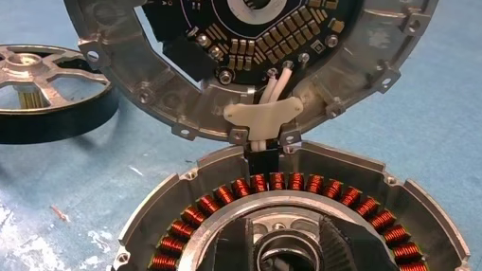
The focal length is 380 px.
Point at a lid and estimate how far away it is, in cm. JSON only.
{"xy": [325, 31], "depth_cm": 10.6}
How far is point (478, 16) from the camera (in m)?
0.234
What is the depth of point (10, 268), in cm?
14.3
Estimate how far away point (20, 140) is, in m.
0.161
